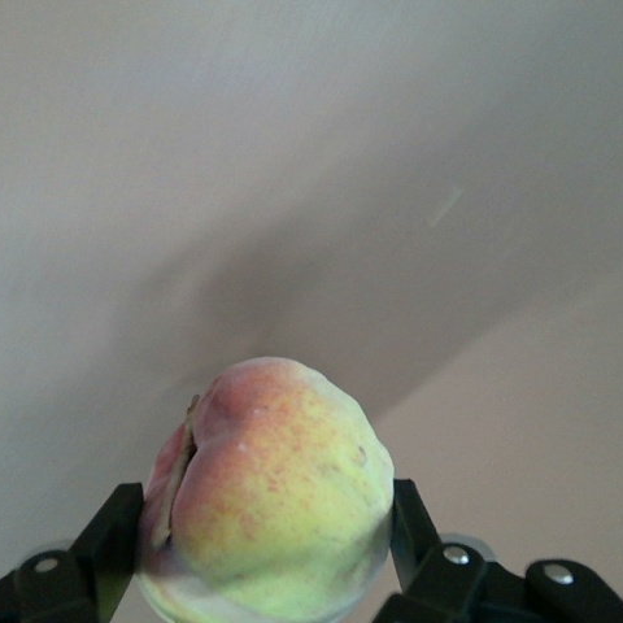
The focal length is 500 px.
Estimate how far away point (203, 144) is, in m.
0.18
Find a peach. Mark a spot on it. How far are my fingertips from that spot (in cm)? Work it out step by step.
Where the fingertips would meet: at (265, 496), depth: about 16.4 cm
Peach: at (265, 519), depth: about 11.4 cm
Forward = object depth - fingertip depth = 11.4 - 16.4 = -5.0 cm
Right of the fingertips: about 0.3 cm
Down from the fingertips: about -1.3 cm
Distance = sqrt(forward^2 + right^2 + down^2) = sqrt((-5.0)^2 + 0.3^2 + (-1.3)^2) = 5.2 cm
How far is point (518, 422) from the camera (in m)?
0.24
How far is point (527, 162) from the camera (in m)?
0.20
